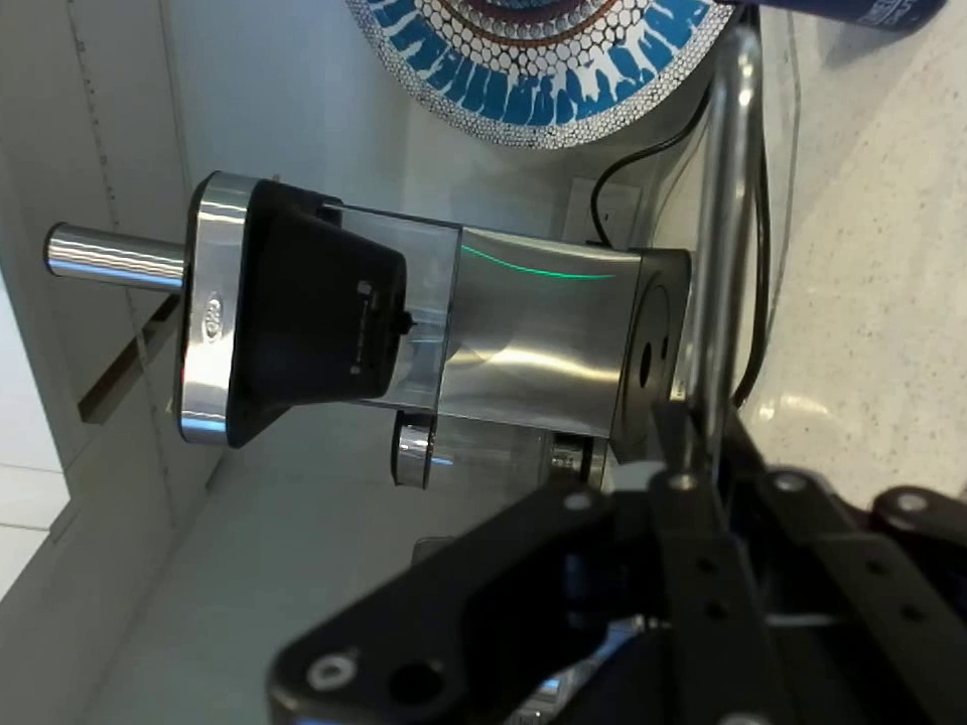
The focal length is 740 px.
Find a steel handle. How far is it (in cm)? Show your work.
Pixel: (96, 255)
Edges: (111, 282), (119, 233)
Size in the image = sqrt((119 - 111)^2 + (282 - 233)^2) = 50 px
Real size: about 3.0 cm
Depth = focal length * real size / size in the image = 740 * 3.0 / 50 = 44.4 cm
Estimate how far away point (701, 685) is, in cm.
7.4
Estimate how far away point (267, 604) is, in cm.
90.4
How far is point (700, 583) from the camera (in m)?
0.09
